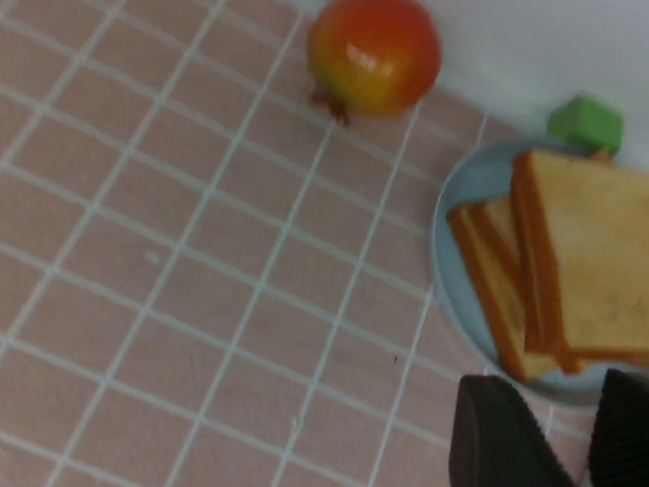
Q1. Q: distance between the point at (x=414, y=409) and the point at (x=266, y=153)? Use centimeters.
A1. 16.3 centimeters

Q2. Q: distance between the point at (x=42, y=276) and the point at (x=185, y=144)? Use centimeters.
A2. 10.2 centimeters

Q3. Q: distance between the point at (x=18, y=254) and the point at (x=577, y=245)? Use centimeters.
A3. 28.5 centimeters

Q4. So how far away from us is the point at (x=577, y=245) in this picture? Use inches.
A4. 14.6 inches

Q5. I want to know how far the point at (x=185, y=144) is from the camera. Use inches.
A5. 14.0 inches

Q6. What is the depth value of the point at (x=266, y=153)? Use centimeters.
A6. 37.6 centimeters

